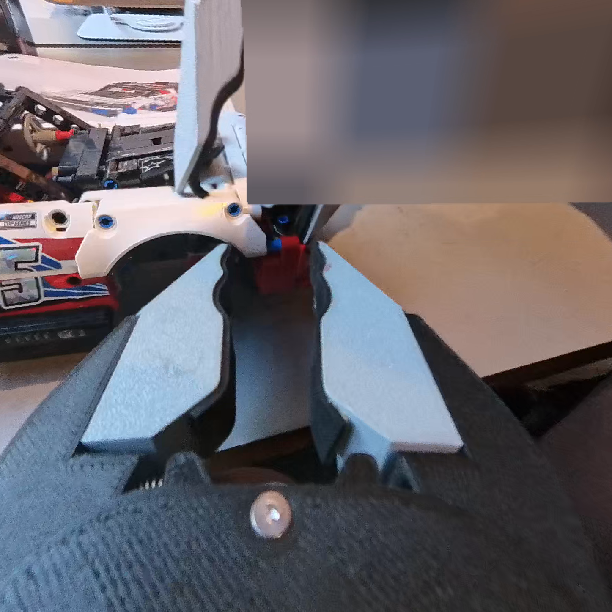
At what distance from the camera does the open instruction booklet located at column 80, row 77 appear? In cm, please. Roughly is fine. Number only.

34

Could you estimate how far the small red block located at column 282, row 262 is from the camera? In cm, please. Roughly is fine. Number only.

15

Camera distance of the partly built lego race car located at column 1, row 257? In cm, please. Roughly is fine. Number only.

11

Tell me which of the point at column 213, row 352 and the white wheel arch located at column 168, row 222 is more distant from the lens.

white wheel arch located at column 168, row 222

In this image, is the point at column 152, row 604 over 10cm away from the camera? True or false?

false

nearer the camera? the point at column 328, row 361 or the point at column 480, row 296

point at column 328, row 361

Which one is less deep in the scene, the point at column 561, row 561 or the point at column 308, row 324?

point at column 561, row 561

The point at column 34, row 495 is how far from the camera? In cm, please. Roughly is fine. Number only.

5

